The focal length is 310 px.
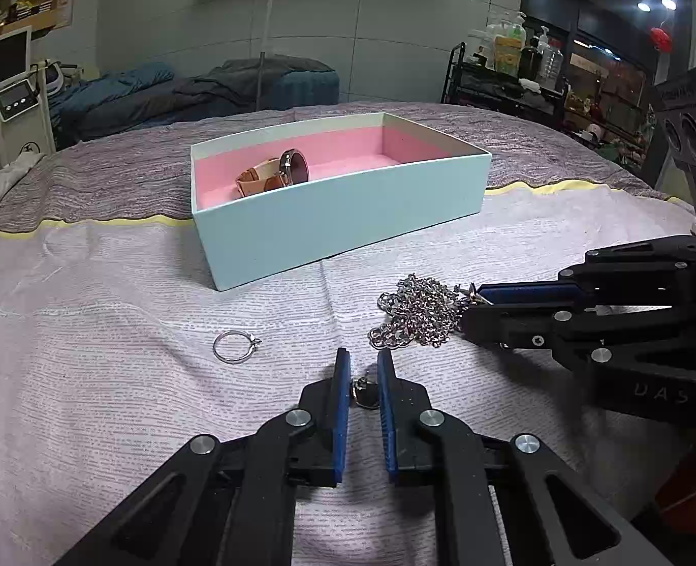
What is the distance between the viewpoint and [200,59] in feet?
4.493

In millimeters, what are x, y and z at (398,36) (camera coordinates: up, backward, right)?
(1125, -1091, 218)

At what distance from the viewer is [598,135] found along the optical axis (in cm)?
260.1

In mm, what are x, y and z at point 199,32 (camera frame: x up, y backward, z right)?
(1477, -1249, -910)

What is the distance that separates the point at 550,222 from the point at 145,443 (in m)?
0.293

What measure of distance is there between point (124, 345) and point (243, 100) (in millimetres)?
951

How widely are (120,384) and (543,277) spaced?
233mm

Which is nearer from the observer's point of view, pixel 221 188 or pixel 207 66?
pixel 221 188

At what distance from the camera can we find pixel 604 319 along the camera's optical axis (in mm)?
82

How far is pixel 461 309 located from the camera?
0.467 feet

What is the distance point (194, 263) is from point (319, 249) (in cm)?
7.9

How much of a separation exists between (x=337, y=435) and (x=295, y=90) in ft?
3.474

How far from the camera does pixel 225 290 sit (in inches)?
6.28

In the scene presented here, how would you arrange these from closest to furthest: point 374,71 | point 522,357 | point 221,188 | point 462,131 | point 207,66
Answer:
point 522,357 → point 221,188 → point 462,131 → point 374,71 → point 207,66

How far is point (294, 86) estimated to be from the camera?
2.847 ft

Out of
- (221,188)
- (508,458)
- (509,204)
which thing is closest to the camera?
(508,458)

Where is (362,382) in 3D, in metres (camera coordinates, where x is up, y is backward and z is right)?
(-0.040, -0.121, 0.006)

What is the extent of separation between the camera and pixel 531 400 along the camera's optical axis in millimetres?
109

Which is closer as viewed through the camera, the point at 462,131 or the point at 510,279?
the point at 510,279

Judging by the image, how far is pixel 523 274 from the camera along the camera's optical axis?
0.552 feet

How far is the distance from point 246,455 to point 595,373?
100mm

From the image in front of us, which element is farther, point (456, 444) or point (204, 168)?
point (204, 168)

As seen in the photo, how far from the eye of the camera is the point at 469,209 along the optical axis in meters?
0.215
